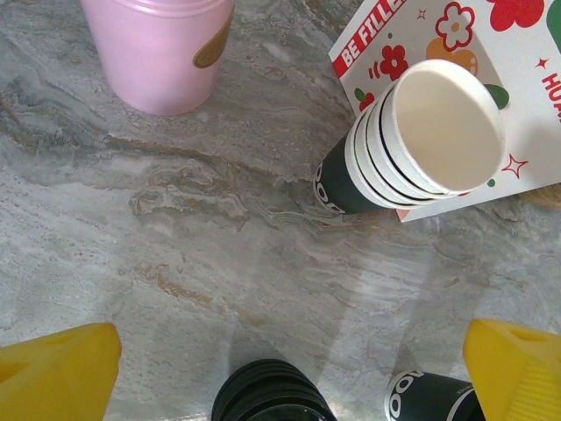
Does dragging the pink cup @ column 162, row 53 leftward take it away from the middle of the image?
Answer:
Yes.
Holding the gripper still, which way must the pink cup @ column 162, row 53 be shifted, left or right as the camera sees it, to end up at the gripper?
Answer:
Right.
